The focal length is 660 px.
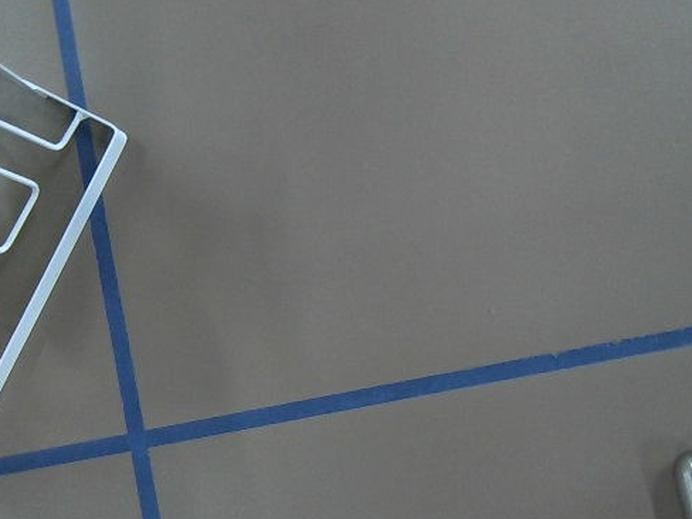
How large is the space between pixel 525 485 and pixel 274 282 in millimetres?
174

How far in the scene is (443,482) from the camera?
34.9cm

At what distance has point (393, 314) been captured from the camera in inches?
14.21

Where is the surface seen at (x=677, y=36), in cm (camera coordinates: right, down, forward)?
(18.1, -12.2, 36.6)

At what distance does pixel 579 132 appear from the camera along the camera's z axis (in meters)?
0.364

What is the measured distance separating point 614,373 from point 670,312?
0.144ft

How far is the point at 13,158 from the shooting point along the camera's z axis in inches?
15.18

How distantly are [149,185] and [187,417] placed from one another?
0.133 m

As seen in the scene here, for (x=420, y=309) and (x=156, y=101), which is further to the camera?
(x=156, y=101)

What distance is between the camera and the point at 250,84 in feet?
1.248

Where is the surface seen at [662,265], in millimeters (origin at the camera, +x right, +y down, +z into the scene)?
(170, 3, 353)

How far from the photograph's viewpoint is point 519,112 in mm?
367

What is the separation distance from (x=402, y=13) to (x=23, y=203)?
0.242 metres

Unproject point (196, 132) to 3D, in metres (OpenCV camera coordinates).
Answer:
(-0.085, -0.072, 0.380)

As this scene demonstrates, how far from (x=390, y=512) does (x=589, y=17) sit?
292mm

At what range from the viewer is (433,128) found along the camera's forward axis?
14.57 inches

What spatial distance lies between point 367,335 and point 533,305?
0.091 m

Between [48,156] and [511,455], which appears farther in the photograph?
[48,156]

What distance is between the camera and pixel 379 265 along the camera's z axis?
36.4 centimetres

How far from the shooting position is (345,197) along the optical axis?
370 mm
